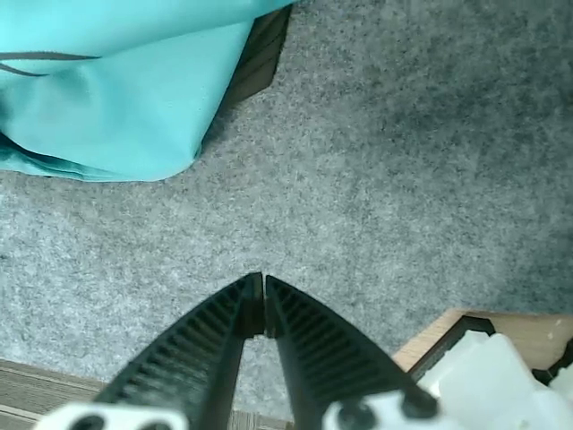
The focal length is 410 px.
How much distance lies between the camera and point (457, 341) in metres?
0.202

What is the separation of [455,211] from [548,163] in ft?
0.143

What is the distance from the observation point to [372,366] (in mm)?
89

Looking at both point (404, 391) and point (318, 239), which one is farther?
point (318, 239)

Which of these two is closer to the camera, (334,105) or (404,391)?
(404,391)

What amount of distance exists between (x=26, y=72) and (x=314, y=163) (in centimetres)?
12.4

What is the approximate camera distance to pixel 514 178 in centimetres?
18.4

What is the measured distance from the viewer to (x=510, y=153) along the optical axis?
18.1 centimetres

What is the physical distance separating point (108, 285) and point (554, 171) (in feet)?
0.782

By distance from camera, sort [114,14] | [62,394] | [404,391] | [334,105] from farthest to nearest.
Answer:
[62,394], [334,105], [114,14], [404,391]

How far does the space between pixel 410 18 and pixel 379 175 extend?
2.71 inches

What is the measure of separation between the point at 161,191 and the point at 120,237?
39 mm

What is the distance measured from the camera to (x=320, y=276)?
8.33 inches

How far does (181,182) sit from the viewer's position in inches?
8.48

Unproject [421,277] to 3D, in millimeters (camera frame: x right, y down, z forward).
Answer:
(71, 32, 201)

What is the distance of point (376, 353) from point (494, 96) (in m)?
0.138

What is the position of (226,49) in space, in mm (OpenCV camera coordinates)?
(-20, -61, 154)

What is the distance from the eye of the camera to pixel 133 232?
22.9 centimetres

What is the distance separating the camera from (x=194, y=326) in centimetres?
10.5

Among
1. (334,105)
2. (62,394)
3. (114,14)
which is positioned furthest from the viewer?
(62,394)

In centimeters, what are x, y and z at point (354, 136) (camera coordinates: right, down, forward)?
(3.7, -3.5, 19.2)

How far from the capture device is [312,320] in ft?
0.360

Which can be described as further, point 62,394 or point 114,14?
point 62,394
